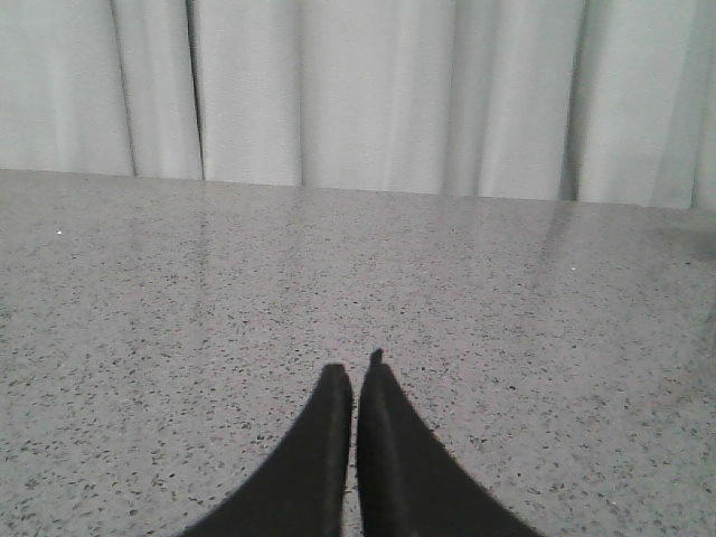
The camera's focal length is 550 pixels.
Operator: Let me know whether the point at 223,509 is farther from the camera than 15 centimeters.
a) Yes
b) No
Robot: b)
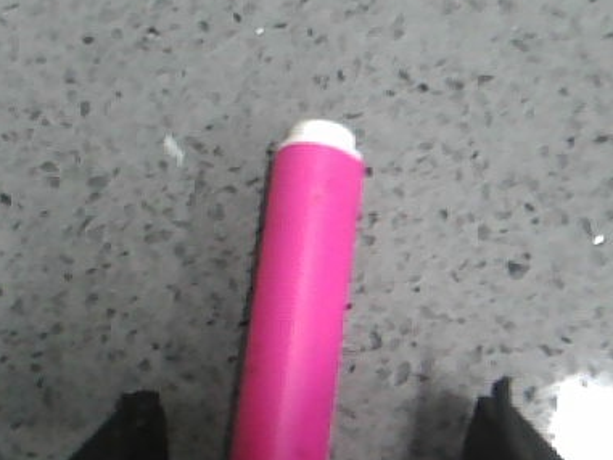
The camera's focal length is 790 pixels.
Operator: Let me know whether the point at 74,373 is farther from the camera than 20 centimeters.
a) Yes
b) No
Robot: b)
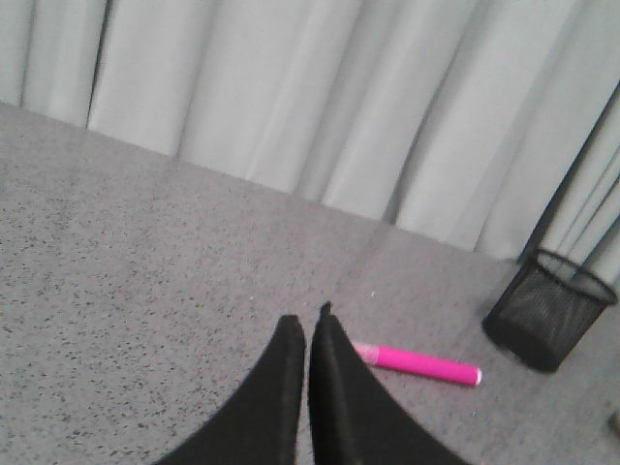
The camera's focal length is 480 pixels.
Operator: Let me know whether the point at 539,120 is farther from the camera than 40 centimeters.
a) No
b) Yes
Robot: b)
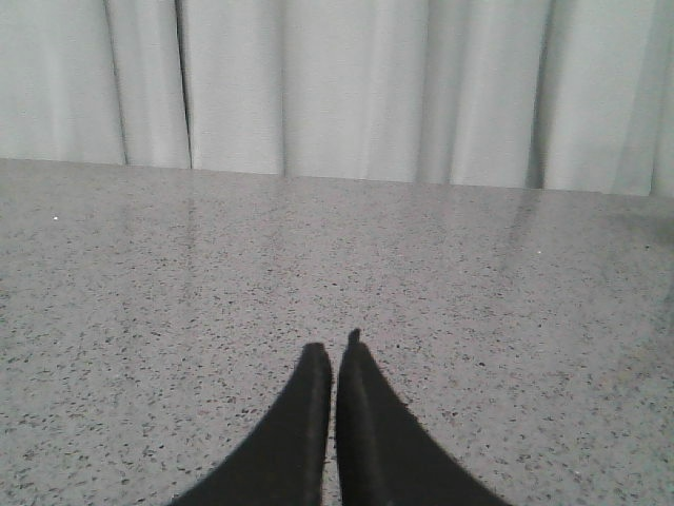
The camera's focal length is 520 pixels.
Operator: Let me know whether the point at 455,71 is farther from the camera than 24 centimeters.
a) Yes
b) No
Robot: a)
